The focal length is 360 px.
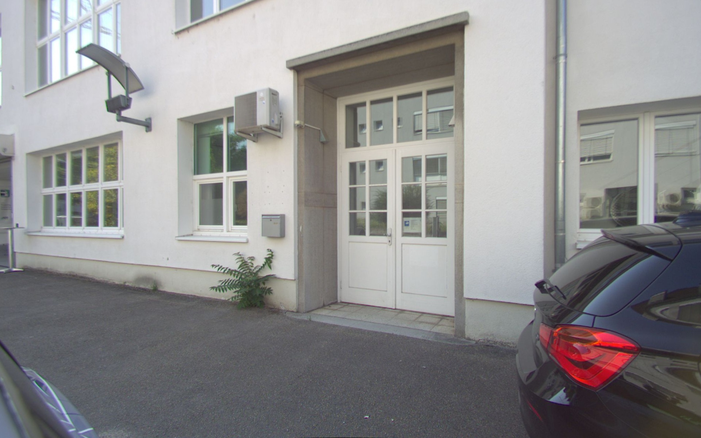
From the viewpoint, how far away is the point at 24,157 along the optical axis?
32.4ft

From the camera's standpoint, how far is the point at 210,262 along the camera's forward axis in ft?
20.0

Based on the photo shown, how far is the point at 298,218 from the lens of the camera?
207 inches

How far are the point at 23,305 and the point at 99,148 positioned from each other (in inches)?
155

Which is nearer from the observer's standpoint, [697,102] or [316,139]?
[697,102]

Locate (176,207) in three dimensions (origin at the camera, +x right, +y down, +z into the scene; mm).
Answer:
(-3027, -177, 6548)

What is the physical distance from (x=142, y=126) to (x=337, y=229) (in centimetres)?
447

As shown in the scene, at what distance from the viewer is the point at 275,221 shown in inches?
206

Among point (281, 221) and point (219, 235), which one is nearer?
point (281, 221)

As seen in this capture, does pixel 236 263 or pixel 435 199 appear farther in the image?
pixel 435 199

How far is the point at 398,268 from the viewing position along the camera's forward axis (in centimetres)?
526

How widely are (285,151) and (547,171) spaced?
3350 millimetres

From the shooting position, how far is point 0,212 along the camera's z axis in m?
14.9

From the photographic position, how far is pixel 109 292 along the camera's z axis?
275 inches

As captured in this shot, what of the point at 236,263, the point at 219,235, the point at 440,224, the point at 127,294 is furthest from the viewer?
the point at 440,224

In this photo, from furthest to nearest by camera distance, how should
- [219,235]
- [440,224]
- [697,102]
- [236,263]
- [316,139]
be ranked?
[440,224], [219,235], [236,263], [316,139], [697,102]

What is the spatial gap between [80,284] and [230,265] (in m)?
4.38

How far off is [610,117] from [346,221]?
360 centimetres

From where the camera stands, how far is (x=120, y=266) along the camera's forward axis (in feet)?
25.0

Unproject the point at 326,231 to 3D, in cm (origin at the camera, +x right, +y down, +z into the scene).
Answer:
(-28, 21, 561)

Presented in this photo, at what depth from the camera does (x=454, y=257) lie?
4.91 m

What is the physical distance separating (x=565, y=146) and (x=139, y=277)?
7.50 m

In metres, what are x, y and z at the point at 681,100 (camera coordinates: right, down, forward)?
(3.53, -1.19, 3.83)
